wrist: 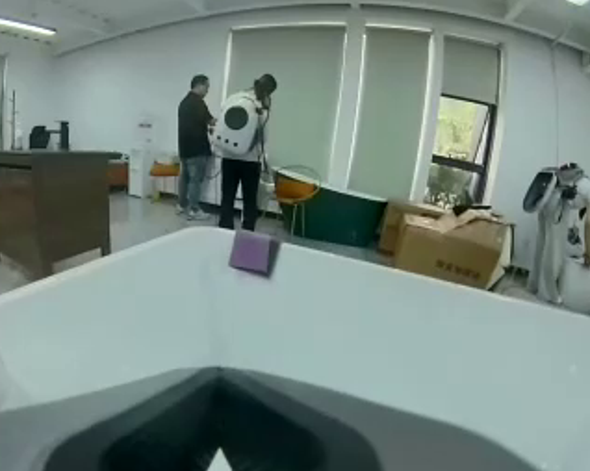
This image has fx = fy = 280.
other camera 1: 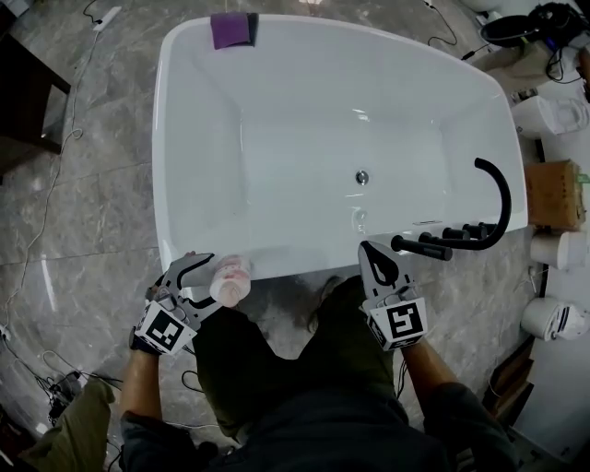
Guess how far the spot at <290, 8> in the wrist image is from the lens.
2.95 metres
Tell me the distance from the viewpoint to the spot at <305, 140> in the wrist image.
3.37 metres
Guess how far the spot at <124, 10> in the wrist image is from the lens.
2.86 metres
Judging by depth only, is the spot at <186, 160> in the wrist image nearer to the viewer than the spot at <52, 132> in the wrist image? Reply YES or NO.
YES
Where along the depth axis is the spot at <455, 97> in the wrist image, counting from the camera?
2.99 metres
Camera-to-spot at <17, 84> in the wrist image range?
3.15 metres
